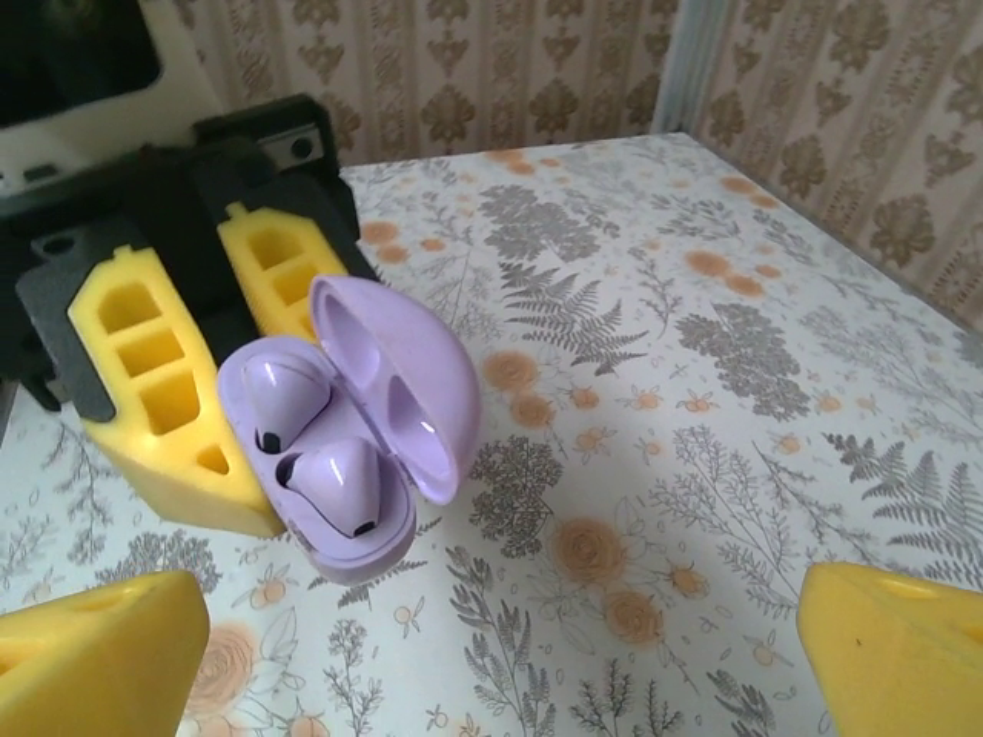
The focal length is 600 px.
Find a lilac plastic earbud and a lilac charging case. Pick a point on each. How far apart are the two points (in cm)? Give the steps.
Lilac plastic earbud: pixel (287, 392), depth ~ 10.2 cm
Lilac charging case: pixel (401, 376), depth ~ 9.6 cm
Difference in the image plane ~ 2.1 cm
Depth difference = 10.2 - 9.6 = 0.6 cm
Distance = sqrt(difference in the image plane**2 + depth difference**2) = sqrt(2.1**2 + 0.6**2) = 2.2 cm
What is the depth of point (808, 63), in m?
0.636
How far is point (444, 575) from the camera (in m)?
0.315
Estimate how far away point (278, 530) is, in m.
0.118
